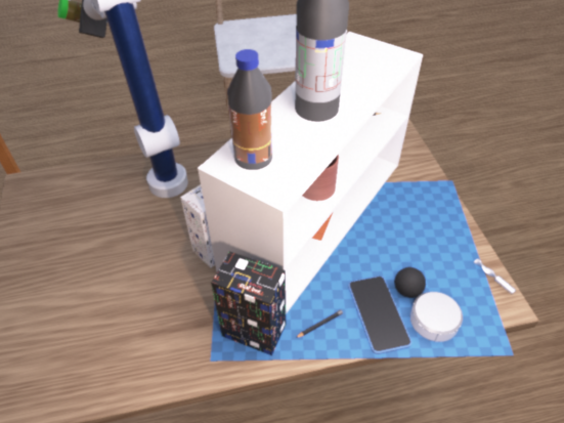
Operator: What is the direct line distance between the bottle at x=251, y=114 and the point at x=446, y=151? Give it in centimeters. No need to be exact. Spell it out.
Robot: One hundred eighty-nine centimetres
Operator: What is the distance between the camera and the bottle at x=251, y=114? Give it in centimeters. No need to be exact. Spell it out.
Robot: Sixty-nine centimetres
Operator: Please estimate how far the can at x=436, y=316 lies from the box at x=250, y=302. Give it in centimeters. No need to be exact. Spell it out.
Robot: Thirty-four centimetres
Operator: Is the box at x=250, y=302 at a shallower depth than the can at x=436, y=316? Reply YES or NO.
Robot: YES
